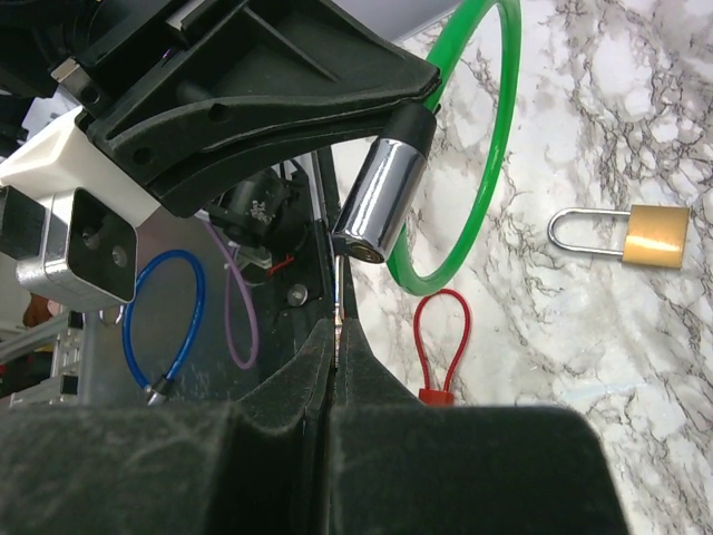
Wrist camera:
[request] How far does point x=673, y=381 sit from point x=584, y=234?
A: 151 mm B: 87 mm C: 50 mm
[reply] A
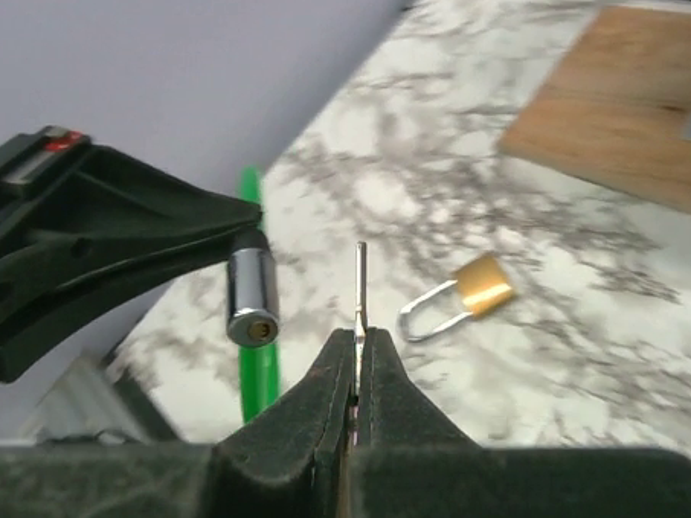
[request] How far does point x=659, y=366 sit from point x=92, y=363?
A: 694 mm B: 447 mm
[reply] A
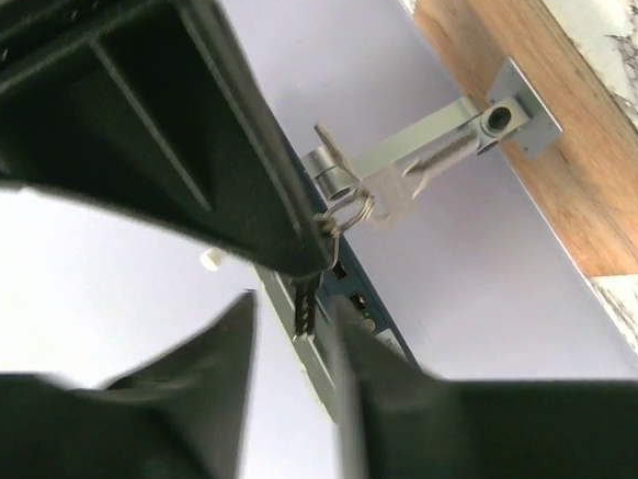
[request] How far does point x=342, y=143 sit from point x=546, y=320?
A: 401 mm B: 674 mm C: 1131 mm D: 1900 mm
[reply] A
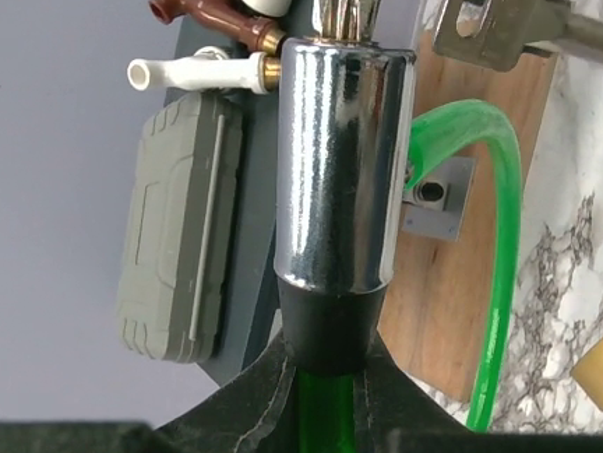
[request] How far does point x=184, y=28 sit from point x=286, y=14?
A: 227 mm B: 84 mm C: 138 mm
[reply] A
